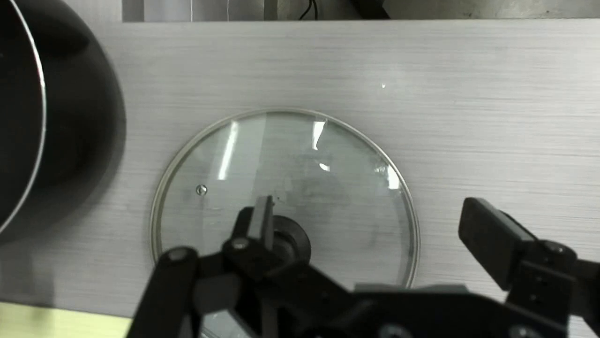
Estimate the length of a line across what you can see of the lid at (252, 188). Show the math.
Real size ≈ 24.2 cm
Opposite edges: (164, 175), (414, 212)
Size in the image = √((414 - 164)² + (212 - 175)²) = 253 px
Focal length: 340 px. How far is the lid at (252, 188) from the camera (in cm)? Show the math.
Distance = focal length · real size / size in the image = 340 · 24.2 / 253 = 32.5 cm
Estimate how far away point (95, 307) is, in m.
0.368
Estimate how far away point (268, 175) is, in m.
0.327
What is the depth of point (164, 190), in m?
0.342
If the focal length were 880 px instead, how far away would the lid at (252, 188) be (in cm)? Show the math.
Distance = focal length · real size / size in the image = 880 · 24.2 / 253 = 84.2 cm
